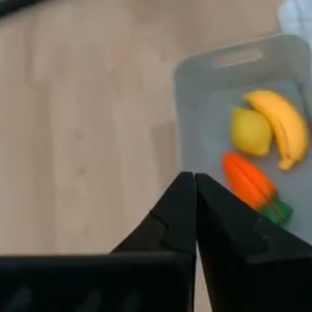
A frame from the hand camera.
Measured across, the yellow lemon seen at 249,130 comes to 4 centimetres.
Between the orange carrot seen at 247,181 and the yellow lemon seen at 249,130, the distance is 5 centimetres.
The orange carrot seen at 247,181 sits 32 centimetres from the camera.
